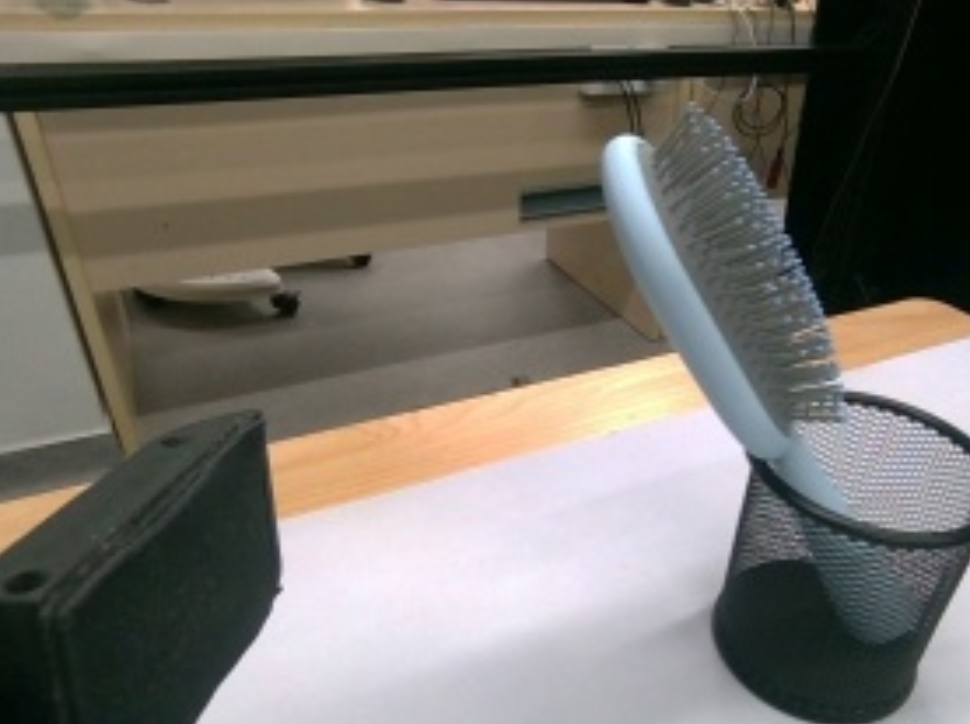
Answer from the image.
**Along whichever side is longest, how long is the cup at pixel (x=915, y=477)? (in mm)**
about 127 mm

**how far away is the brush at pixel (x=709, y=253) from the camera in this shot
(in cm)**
about 21.3 cm

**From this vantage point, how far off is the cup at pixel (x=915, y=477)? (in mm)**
about 297 mm

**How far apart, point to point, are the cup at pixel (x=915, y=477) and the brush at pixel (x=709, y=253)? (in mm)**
about 149 mm

